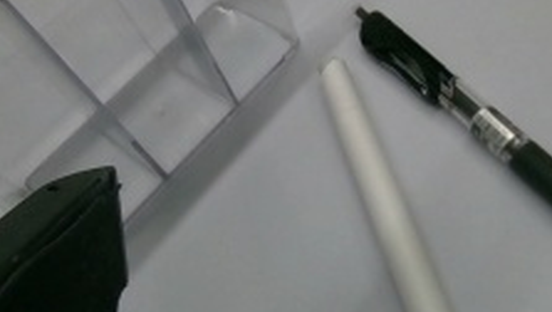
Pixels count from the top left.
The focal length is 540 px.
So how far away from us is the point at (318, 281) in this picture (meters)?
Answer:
0.177 meters
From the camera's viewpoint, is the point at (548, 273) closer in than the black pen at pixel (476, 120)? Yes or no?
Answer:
yes
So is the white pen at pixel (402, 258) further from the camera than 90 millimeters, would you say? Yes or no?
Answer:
yes
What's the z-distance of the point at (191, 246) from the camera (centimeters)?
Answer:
19.7 centimeters
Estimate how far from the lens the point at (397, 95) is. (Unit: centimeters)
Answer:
20.7 centimeters
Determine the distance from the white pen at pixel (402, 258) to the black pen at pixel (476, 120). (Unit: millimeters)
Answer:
56 millimeters
